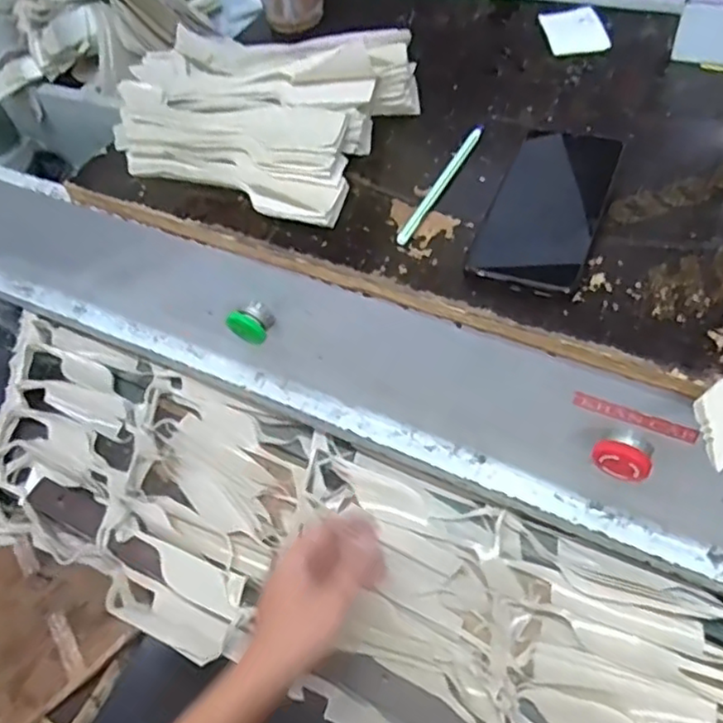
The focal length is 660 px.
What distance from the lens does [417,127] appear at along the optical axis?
0.563m

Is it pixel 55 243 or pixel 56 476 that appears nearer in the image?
pixel 56 476

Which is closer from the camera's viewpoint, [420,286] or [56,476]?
[420,286]

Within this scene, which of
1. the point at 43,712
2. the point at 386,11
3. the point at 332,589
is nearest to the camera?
the point at 332,589

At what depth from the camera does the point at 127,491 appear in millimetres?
697

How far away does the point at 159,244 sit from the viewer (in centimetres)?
84.7

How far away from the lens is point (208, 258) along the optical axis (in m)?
0.872

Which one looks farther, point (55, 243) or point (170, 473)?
point (55, 243)

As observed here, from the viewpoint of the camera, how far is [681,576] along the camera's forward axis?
0.539 metres

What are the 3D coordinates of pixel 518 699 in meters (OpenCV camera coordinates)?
(0.128, 0.275, 0.535)

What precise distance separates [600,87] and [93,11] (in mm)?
557

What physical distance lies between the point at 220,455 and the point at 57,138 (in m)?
0.458

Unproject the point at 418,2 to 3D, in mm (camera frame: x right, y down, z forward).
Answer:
(61, -379, 695)

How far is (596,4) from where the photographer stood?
64.1 centimetres

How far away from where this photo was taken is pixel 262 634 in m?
0.481

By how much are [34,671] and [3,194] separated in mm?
1417

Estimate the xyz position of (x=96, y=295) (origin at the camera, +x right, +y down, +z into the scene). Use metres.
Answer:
(-0.369, -0.091, 0.915)

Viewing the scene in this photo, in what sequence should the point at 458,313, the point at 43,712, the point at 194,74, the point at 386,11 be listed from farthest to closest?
the point at 43,712, the point at 386,11, the point at 194,74, the point at 458,313

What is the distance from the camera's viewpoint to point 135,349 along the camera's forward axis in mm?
755

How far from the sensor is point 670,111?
53.2 cm

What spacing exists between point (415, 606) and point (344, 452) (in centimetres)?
17.7

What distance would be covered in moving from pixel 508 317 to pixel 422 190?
14.3 cm

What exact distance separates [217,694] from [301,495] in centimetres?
23.7
